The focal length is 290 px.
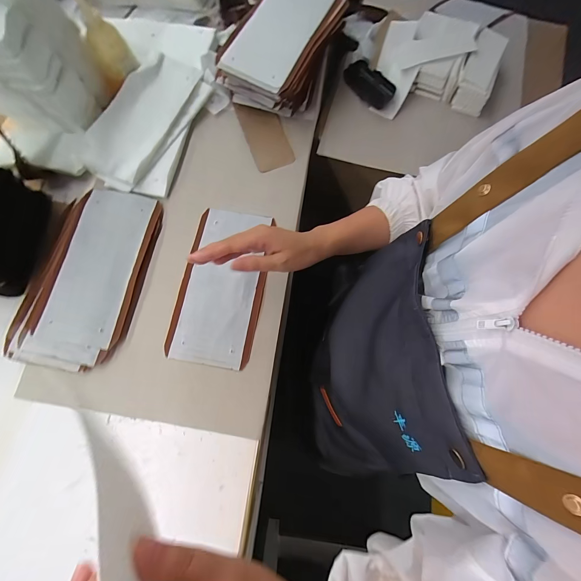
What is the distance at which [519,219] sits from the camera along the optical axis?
21.2 cm

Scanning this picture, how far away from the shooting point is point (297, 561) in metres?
0.837

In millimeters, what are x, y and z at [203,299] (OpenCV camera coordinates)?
(-137, 14, 457)

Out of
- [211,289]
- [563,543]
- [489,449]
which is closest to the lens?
[563,543]

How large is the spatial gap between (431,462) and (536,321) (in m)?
0.158

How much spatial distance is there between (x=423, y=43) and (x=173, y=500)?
2.877ft

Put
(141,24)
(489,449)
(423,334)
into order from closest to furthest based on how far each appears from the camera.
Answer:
1. (489,449)
2. (423,334)
3. (141,24)

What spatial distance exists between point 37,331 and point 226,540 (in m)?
0.383

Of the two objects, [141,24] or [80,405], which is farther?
[141,24]

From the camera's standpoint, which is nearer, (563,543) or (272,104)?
(563,543)

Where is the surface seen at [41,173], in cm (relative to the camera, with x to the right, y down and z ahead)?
(-41.9, -19.7, 48.6)

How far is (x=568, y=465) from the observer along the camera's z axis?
172 millimetres

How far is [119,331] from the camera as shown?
436 millimetres

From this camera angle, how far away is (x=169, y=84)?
50.3 cm

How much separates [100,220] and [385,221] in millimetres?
444

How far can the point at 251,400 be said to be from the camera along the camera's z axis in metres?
0.416

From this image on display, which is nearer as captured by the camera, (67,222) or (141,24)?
(67,222)

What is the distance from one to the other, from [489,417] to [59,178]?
2.258 feet

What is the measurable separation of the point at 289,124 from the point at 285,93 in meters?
0.061

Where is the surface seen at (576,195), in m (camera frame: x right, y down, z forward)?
(0.185, -0.061, 0.186)

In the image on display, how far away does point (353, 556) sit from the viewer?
31.4cm

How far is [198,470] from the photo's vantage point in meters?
0.390

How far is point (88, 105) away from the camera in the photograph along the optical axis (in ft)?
1.671
